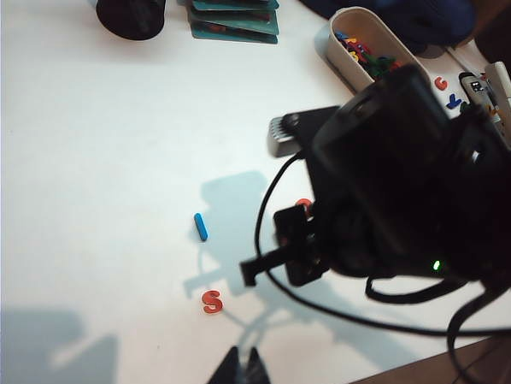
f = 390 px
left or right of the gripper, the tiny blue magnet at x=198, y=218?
Left

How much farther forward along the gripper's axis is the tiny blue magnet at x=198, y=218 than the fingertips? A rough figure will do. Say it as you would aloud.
Twelve inches

